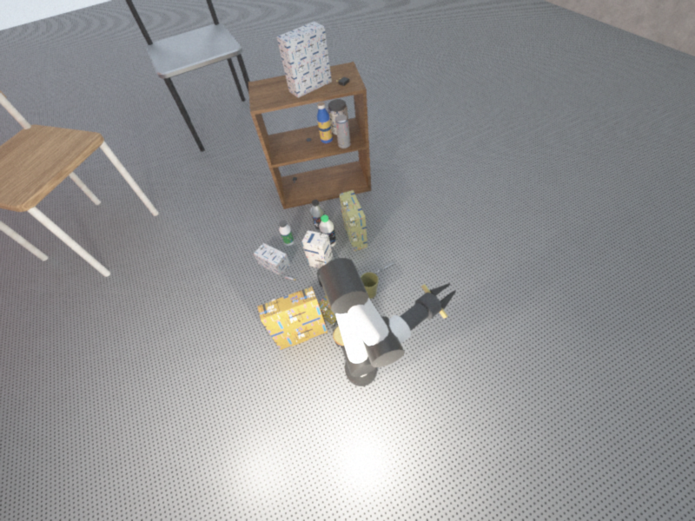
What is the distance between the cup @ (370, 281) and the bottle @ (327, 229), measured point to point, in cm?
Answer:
~29 cm.
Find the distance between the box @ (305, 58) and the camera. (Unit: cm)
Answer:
~127 cm.
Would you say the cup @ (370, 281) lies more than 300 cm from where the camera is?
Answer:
No.
